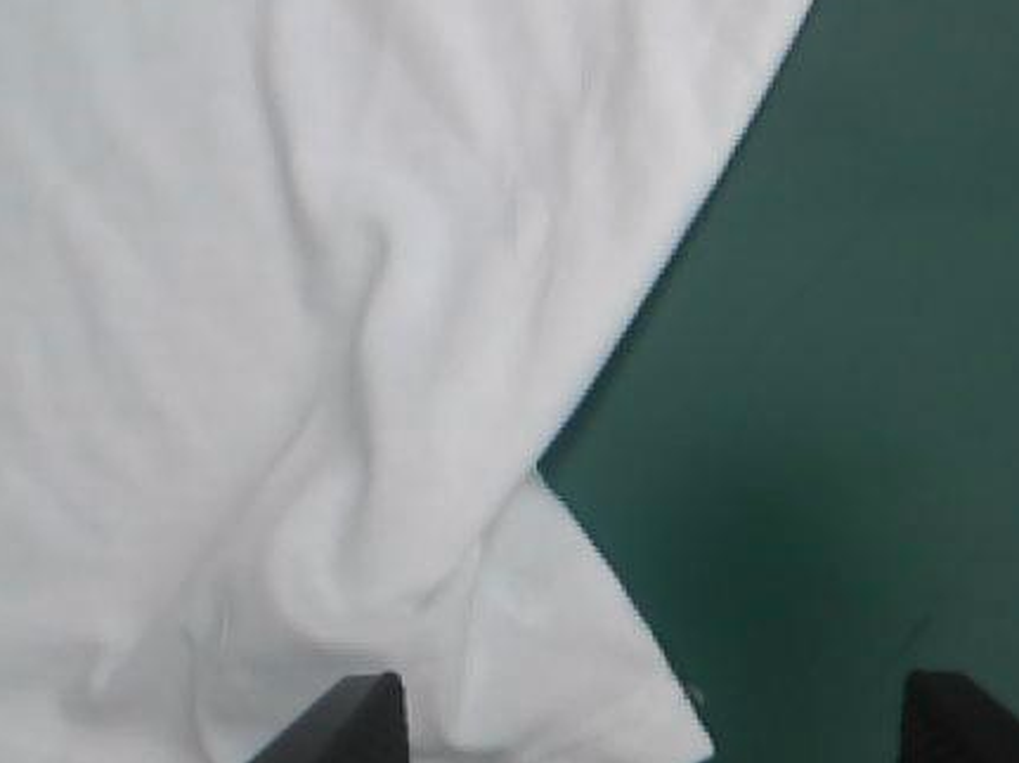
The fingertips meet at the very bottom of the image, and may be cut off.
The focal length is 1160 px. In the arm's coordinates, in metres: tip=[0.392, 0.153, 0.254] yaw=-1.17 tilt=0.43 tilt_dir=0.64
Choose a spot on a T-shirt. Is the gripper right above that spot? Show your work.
T-shirt: pixel (232, 341)
Spot straight below the gripper: (707, 621)
Gap right in the image ≈ -0.121 m
Gap up in the image ≈ 0.068 m
Image right, in the arm's axes = (cos(yaw), sin(yaw)) = (cos(-1.17), sin(-1.17)) = (0.390, -0.921)
Image up, in the arm's axes = (-sin(yaw), cos(yaw)) = (0.921, 0.390)
Move = gap right · image right + gap up · image up = -0.121 · (0.390, -0.921) + 0.068 · (0.921, 0.390) = (0.015, 0.138) m
Goal = tip + move = (0.392, 0.153) + (0.015, 0.138) = (0.407, 0.291) m
Distance to move = √(0.015² + 0.138²) = 0.139 m
Lined up (within 0.02 m)? 0.139 ≥ 0.02, so no
